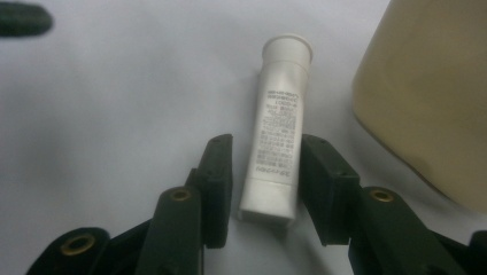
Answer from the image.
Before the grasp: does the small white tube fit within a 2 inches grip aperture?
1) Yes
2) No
1) Yes
